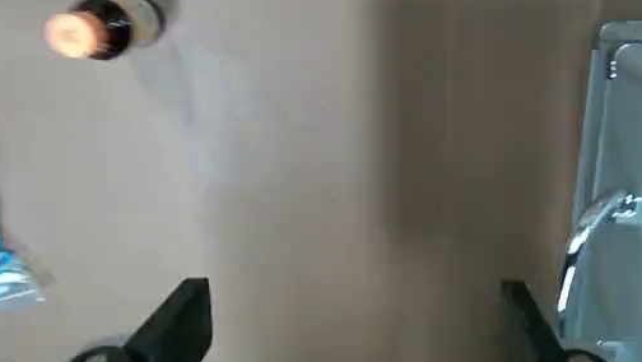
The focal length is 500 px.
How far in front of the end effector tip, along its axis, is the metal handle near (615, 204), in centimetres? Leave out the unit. 10.9
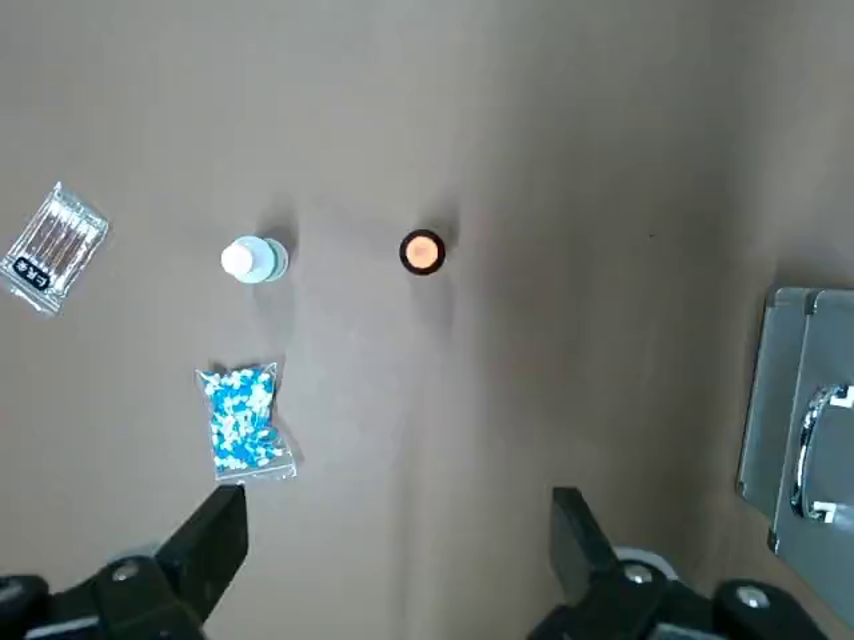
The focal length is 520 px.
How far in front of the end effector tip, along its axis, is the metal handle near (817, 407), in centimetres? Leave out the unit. 22.5
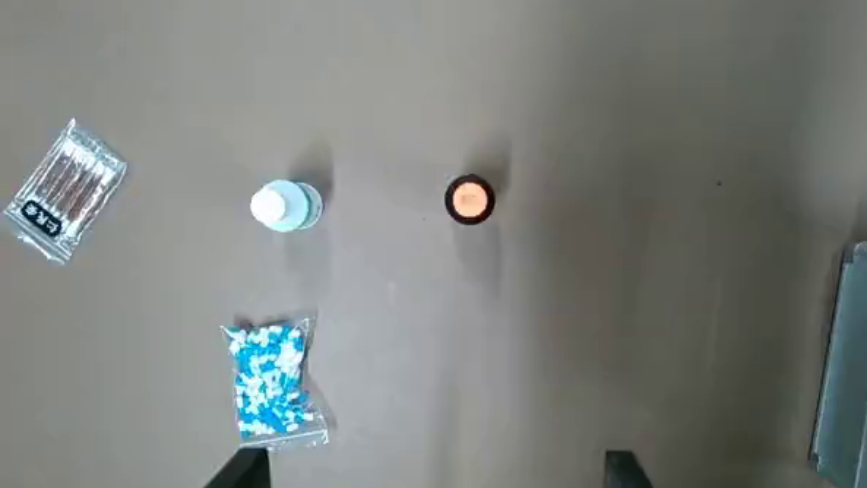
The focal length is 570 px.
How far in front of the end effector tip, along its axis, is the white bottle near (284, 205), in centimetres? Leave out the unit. 32.8
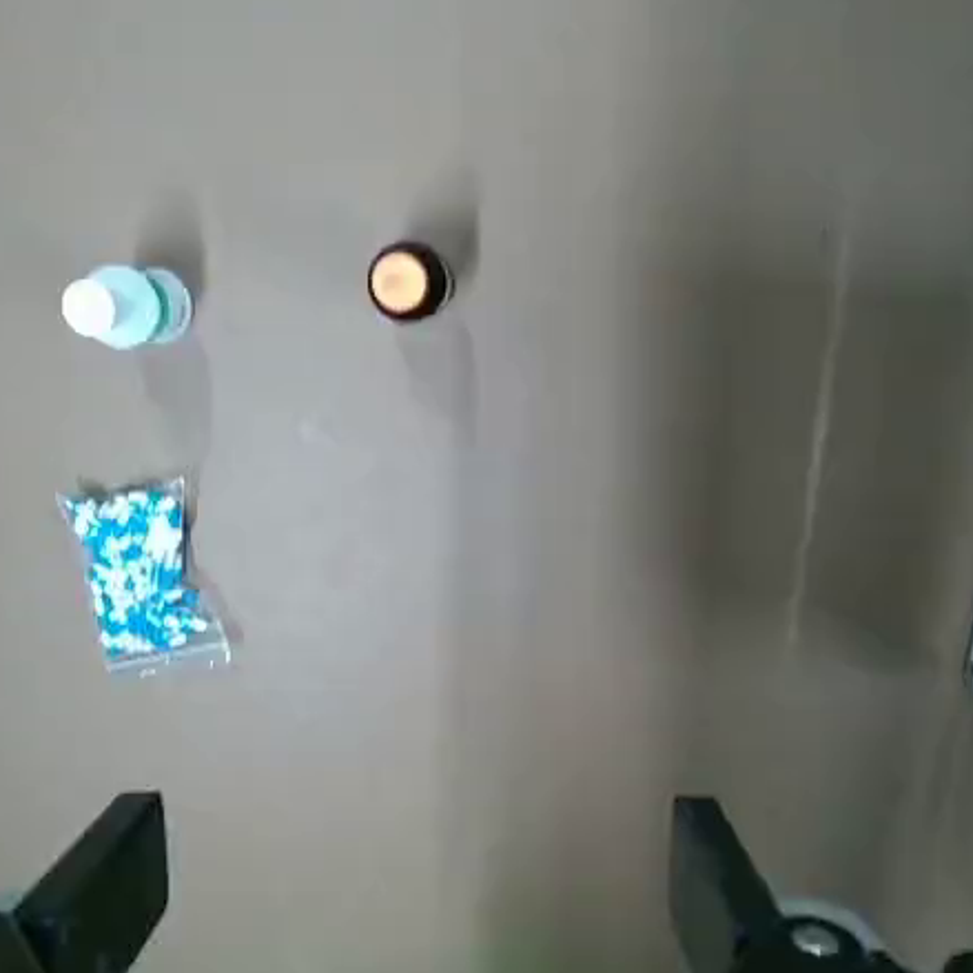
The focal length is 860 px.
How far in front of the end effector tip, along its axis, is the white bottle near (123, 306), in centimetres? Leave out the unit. 33.2
